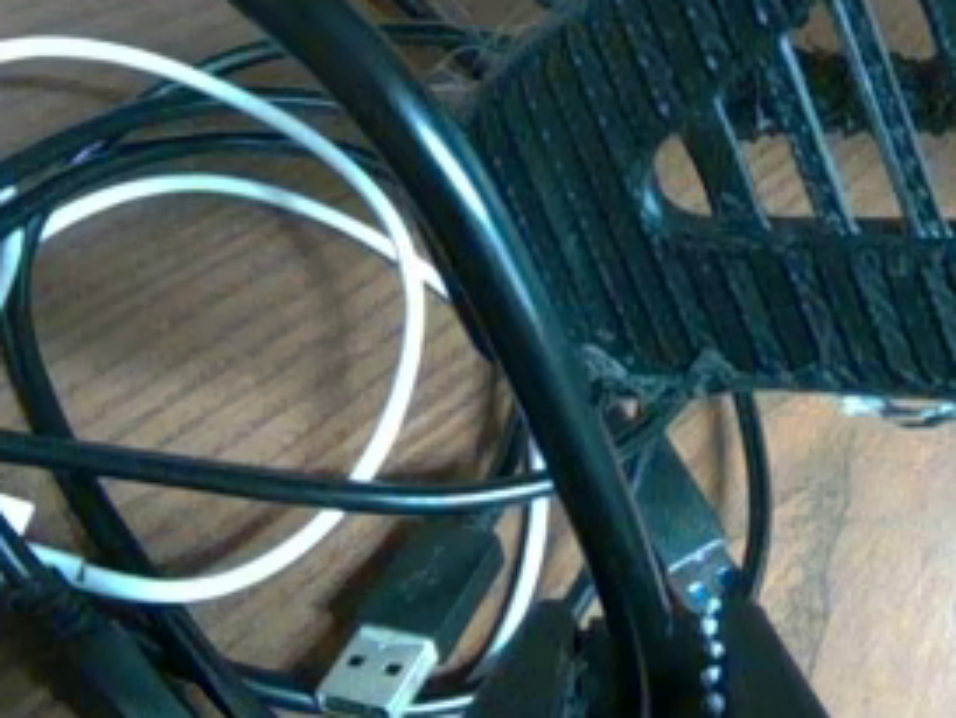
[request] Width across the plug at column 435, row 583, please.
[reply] approximately 15 millimetres
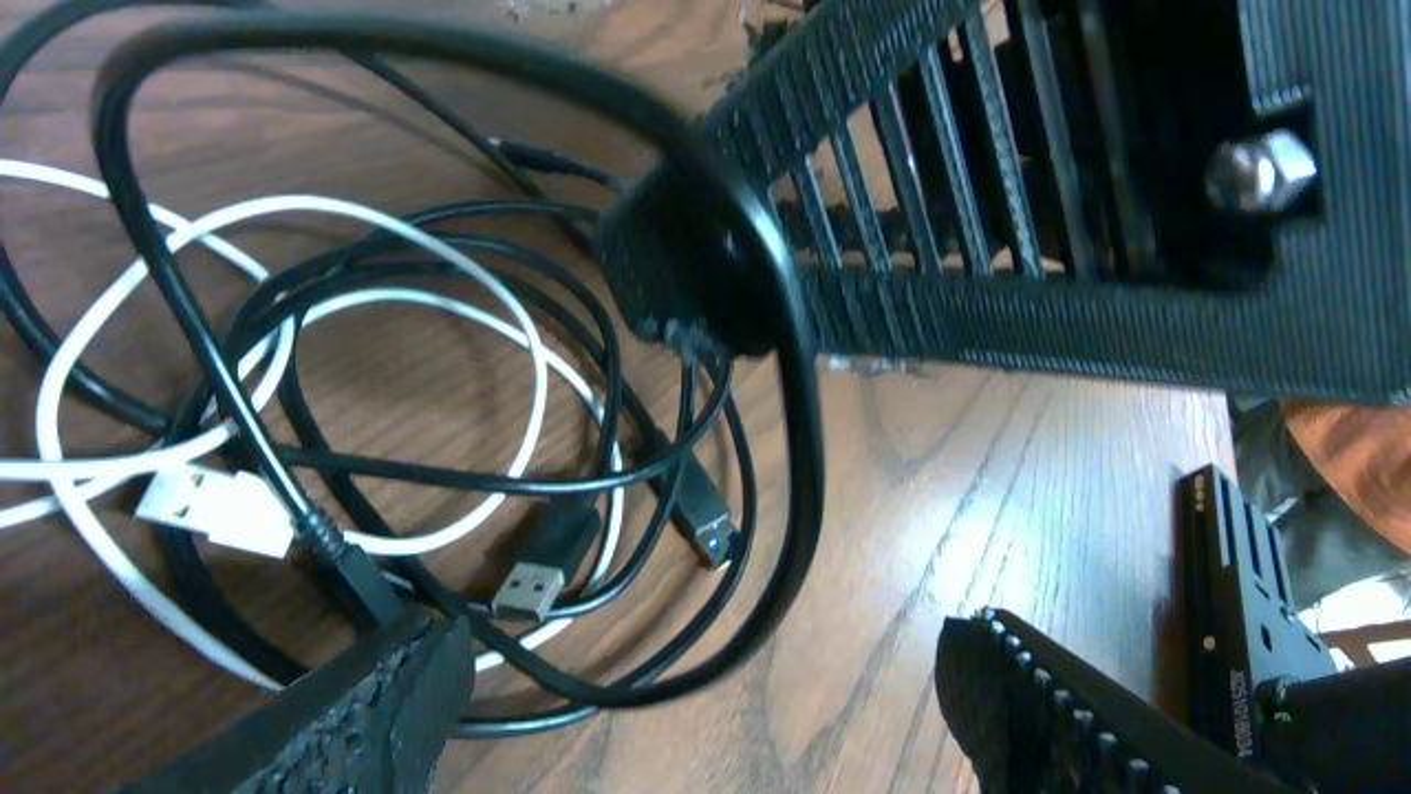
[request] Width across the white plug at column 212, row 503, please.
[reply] approximately 13 millimetres
